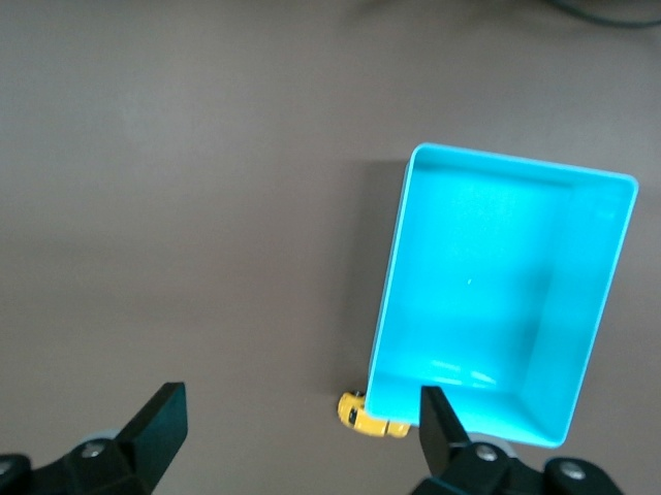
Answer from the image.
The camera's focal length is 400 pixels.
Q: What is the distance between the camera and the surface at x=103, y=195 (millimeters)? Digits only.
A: 547
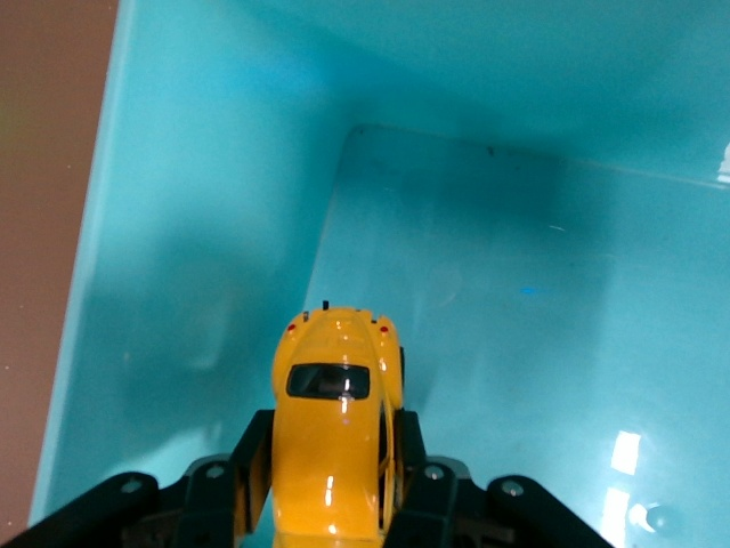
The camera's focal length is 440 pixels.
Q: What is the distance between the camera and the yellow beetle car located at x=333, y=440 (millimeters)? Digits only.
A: 127
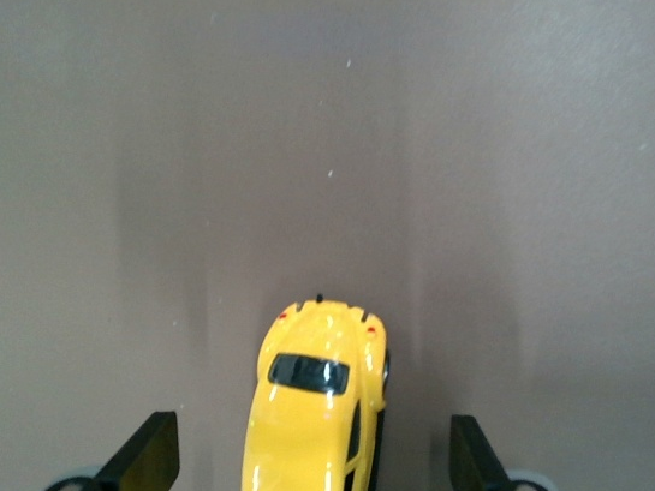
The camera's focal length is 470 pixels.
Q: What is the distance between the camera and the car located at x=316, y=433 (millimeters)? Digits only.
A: 140
